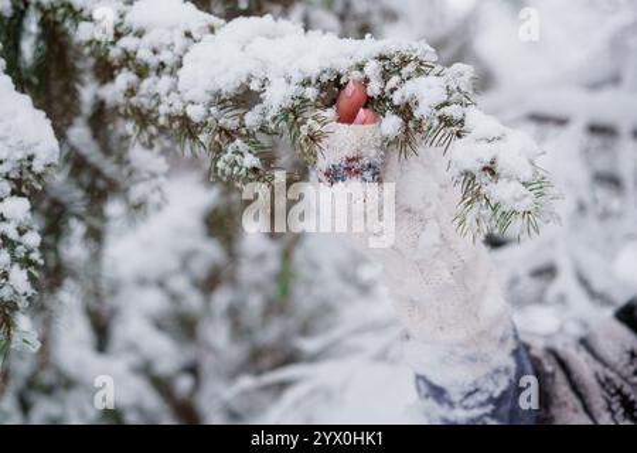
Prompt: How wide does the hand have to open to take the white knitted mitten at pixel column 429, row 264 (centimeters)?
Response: About 9.3 cm

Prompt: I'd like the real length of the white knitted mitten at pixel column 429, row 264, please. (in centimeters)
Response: About 27.0 cm

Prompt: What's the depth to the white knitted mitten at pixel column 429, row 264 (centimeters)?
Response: About 84.8 cm

